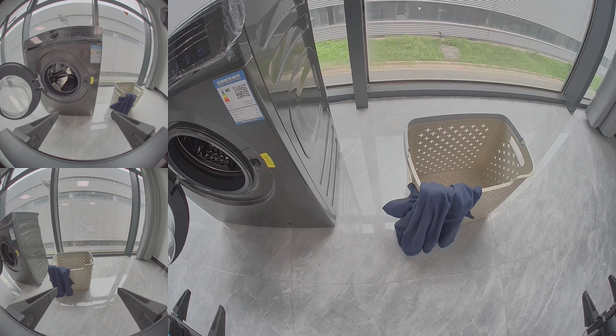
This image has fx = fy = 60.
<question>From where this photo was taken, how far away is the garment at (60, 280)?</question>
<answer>Approximately 478 mm.</answer>
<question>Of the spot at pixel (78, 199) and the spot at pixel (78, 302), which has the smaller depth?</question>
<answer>The spot at pixel (78, 302) is the nearer one.</answer>
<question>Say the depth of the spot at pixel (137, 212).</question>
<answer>It's 886 mm away.</answer>
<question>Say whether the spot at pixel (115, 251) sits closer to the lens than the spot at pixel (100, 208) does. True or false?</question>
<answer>false</answer>
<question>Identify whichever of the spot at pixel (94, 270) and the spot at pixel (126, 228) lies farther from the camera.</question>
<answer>The spot at pixel (126, 228) is more distant.</answer>
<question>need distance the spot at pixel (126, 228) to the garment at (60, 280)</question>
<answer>I get 1491 mm.</answer>
